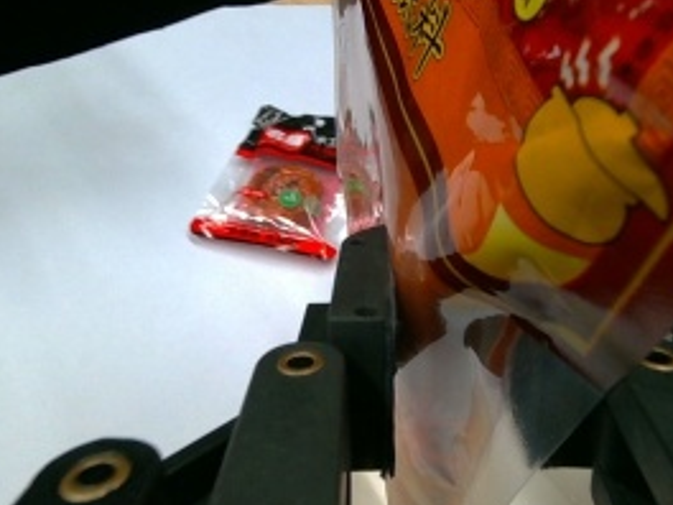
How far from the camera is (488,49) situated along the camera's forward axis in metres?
0.06

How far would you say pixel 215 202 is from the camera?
17.77 inches

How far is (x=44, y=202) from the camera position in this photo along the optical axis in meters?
0.47

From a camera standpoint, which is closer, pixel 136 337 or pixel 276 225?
pixel 136 337

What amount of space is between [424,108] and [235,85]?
52.2 centimetres

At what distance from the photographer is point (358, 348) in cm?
7.9

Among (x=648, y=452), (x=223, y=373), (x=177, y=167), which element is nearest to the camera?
(x=648, y=452)

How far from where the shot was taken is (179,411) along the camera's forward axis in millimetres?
351

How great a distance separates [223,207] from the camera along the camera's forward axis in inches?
17.28

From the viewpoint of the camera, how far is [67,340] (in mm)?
388

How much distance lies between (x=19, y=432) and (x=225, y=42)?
43.3 centimetres

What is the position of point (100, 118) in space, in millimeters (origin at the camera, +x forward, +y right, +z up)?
(535, -217, 125)

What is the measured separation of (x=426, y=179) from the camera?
75mm

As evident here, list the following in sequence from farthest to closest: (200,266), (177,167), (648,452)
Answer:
(177,167), (200,266), (648,452)

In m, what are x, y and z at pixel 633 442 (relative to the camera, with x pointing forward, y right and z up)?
(0.062, 0.035, -0.022)

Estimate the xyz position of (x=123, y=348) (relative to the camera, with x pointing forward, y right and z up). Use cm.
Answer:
(38.2, -13.8, -6.2)

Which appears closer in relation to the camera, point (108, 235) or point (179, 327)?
point (179, 327)

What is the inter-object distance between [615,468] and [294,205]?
0.37 metres

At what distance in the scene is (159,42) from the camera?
2.023 ft

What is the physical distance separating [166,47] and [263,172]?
0.829ft

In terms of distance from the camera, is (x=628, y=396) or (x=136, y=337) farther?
(x=136, y=337)

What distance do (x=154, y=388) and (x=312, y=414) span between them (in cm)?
32.4
